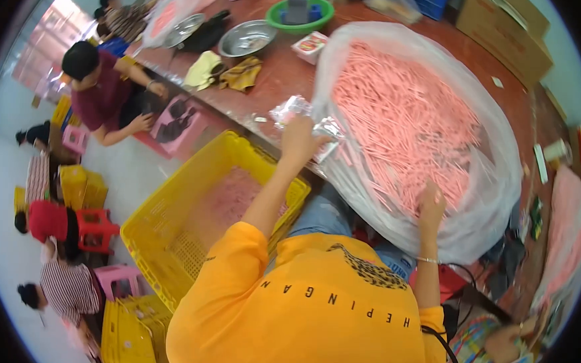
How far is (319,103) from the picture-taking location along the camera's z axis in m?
0.499

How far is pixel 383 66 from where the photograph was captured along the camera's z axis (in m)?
0.419

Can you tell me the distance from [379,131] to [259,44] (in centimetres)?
51.7

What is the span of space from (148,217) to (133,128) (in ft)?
1.875

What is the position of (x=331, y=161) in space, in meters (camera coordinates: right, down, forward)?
(0.099, -0.048, 0.480)

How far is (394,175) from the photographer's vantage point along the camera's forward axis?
44.1cm

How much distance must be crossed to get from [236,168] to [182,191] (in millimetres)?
261

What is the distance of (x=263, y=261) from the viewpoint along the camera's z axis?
37.7 centimetres

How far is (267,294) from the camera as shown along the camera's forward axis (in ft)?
0.727

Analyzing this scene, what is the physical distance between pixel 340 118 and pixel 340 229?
31.7cm

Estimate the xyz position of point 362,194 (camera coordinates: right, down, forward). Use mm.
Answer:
(166, 31, 451)

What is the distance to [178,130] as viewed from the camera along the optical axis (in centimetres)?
86.3

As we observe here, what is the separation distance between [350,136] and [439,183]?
10.29 inches

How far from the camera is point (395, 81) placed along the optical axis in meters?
0.424

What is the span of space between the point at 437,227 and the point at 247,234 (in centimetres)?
38.8

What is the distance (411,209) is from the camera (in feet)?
1.350

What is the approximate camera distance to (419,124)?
0.440m

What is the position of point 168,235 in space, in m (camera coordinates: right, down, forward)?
(-0.552, 0.246, 0.780)
